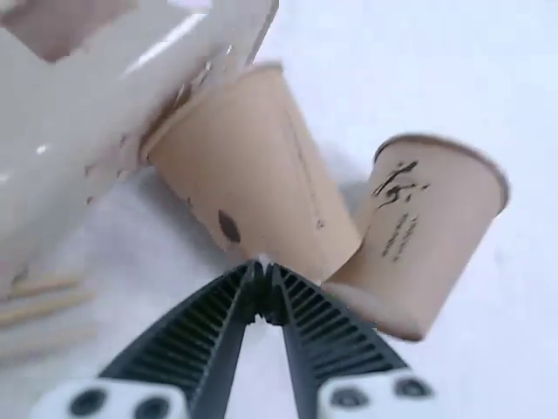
please estimate depth for the spot at pixel [435, 102]
No need to be exact. Tell me briefly.
In this image, the depth of the spot at pixel [435, 102] is roughly 31 cm.
What is the depth value of the spot at pixel [428, 35]? No need to be exact. Tell me briefly.
The camera sees the spot at pixel [428, 35] at a depth of 34 cm.
How far into the scene is the spot at pixel [144, 399], counting from the camera? No need to be exact. Tell me briefly.
In camera coordinates, the spot at pixel [144, 399] has a depth of 7 cm.
